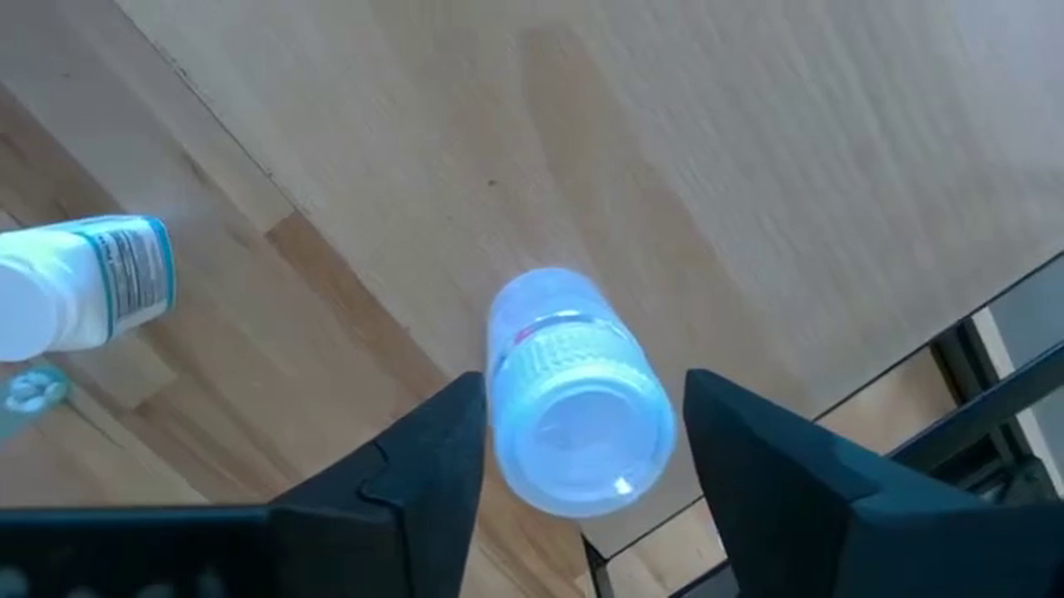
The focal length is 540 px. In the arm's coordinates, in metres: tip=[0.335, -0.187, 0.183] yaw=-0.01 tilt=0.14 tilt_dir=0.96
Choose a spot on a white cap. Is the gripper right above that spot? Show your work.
White cap: pixel (574, 407)
Where the gripper would land: (594, 392)
Gap right in the picture ≈ -0.007 m
Gap up in the picture ≈ 0.006 m, ignoring height (the point only appears below the landing spot because of the viewpoint)
Picture right, in the arm's axes = (cos(yaw), sin(yaw)) = (cos(-0.01), sin(-0.01)) = (1.000, -0.010)
Picture up, in the arm's axes = (-sin(yaw), cos(yaw)) = (0.010, 1.000)
Move = gap right × picture right + gap up × picture up = -0.007 × (1.000, -0.010) + 0.006 × (0.010, 1.000) = (-0.007, 0.006) m
Goal = tip + move = (0.335, -0.187) + (-0.007, 0.006) = (0.328, -0.181) m
Length of the move = √((-0.007)² + 0.006²) = 0.009 m
Lined up (within 0.02 m)? 0.009 < 0.02, so yes
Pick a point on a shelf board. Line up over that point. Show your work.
Shelf board: pixel (748, 150)
Where the gripper would land: (594, 392)
Gap right in the picture ≈ 0.048 m
Gap up in the picture ≈ 0.049 m
Picture right, in the arm's axes = (cos(yaw), sin(yaw)) = (cos(-0.01), sin(-0.01)) = (1.000, -0.010)
Picture up, in the arm's axes = (-sin(yaw), cos(yaw)) = (0.010, 1.000)
Move = gap right × picture right + gap up × picture up = 0.048 × (1.000, -0.010) + 0.049 × (0.010, 1.000) = (0.048, 0.049) m
Goal = tip + move = (0.335, -0.187) + (0.048, 0.049) = (0.383, -0.138) m
Length of the move = √(0.048² + 0.049²) = 0.069 m
Lined up before moving (within 0.02 m)? 0.069 ≥ 0.02, so no
